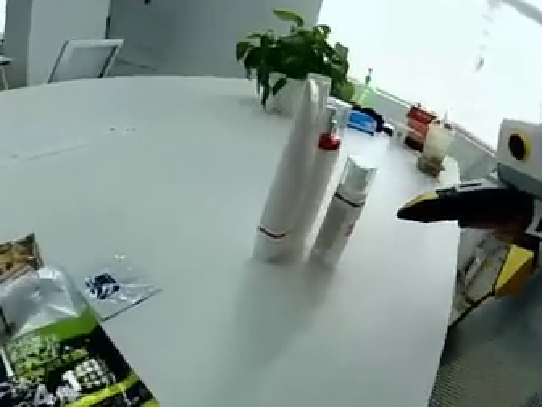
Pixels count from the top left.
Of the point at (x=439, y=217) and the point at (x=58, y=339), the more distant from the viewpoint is the point at (x=439, y=217).
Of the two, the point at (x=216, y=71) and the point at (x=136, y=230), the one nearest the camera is the point at (x=136, y=230).
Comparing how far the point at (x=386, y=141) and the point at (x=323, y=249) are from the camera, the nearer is the point at (x=323, y=249).
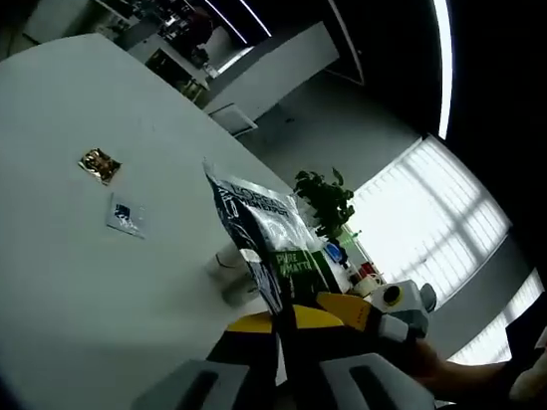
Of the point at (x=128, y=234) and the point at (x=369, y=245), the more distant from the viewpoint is the point at (x=369, y=245).
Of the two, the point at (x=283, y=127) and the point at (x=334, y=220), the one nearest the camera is the point at (x=334, y=220).
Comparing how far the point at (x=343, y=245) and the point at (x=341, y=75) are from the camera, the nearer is the point at (x=343, y=245).
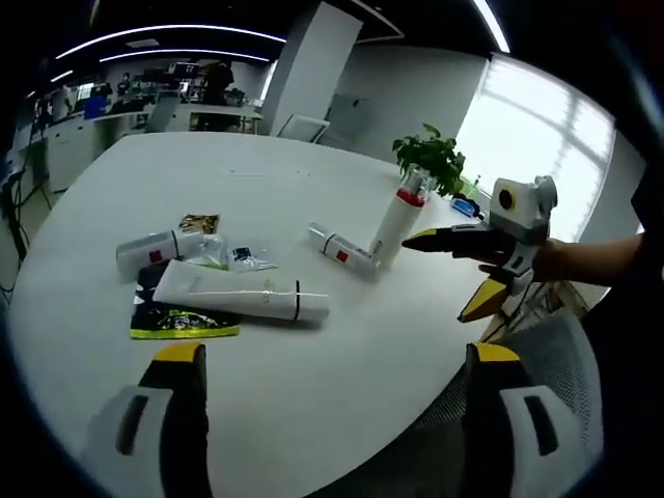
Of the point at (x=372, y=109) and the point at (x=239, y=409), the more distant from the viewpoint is the point at (x=372, y=109).
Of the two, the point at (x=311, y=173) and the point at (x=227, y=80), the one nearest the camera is the point at (x=311, y=173).
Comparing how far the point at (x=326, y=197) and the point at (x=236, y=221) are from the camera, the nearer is the point at (x=236, y=221).
